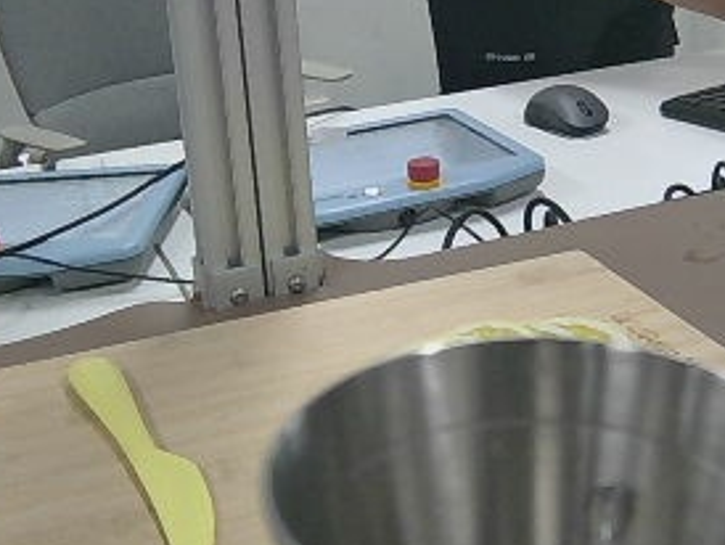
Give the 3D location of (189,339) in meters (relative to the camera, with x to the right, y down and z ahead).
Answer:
(-0.084, 0.032, 0.606)

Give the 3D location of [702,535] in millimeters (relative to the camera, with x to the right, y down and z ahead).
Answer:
(36, 28, 130)

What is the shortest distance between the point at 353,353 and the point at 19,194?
634 mm

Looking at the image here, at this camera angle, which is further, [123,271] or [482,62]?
[482,62]

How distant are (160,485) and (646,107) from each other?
1002mm

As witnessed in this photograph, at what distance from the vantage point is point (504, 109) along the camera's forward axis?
139.6 centimetres

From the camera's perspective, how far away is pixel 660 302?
64.6cm

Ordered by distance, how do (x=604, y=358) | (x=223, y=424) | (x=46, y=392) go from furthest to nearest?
(x=46, y=392)
(x=223, y=424)
(x=604, y=358)

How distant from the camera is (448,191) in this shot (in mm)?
1062

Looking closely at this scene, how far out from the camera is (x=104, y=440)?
0.522 meters

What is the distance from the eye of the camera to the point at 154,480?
0.486 m

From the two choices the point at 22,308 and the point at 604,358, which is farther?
the point at 22,308

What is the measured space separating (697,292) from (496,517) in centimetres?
54.5

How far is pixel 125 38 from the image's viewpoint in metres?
2.133

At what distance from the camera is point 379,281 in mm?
682

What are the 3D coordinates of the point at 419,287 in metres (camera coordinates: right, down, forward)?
(0.030, 0.007, 0.644)

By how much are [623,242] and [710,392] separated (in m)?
0.612

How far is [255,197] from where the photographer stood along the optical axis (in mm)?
650

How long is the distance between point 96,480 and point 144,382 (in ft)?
0.261

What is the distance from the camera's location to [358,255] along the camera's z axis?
3.297ft

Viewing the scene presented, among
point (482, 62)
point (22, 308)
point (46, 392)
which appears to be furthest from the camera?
point (482, 62)

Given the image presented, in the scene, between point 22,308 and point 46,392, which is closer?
point 46,392

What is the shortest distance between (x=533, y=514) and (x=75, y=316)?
841mm
